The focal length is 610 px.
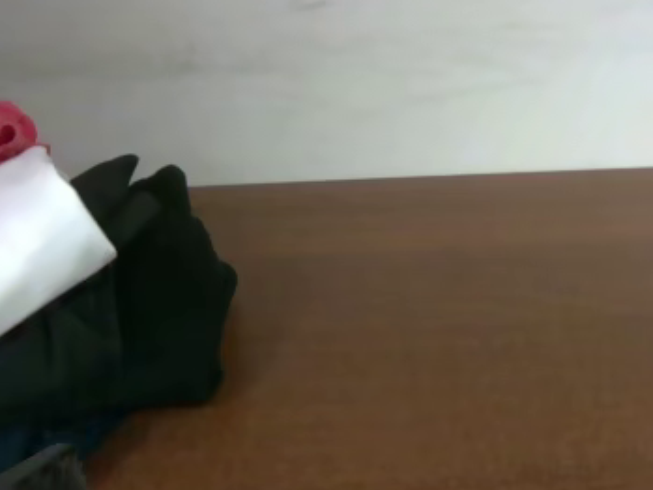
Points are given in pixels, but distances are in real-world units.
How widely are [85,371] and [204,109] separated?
358 millimetres

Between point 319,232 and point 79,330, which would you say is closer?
point 79,330

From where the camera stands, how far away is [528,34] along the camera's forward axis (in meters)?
0.546

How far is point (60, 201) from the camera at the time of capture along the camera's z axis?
0.287 meters

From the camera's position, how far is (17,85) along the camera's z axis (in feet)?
1.956

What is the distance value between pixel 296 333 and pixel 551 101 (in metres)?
0.351

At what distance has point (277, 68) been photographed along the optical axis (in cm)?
57.4

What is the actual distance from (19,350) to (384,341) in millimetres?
207

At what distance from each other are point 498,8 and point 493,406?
372mm

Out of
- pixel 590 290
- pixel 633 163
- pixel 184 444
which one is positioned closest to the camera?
pixel 184 444

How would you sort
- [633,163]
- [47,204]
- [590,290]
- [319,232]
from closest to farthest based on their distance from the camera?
[47,204], [590,290], [319,232], [633,163]

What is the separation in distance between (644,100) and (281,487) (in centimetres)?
50.0

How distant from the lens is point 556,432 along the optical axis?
0.309 metres

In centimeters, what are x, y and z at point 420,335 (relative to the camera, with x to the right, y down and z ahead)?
(6.2, 6.0, 39.4)

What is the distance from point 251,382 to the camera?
0.369 metres

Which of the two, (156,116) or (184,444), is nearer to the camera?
(184,444)

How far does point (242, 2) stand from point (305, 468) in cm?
41.2

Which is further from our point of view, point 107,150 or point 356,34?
point 107,150

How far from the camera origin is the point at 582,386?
338 mm

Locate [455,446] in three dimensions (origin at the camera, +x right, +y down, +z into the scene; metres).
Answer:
(0.068, 0.105, 0.310)

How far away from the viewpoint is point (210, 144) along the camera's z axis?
61.2cm

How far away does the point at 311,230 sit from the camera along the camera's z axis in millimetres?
534

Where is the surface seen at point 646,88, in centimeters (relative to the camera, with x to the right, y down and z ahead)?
(31.0, -15.2, 56.1)
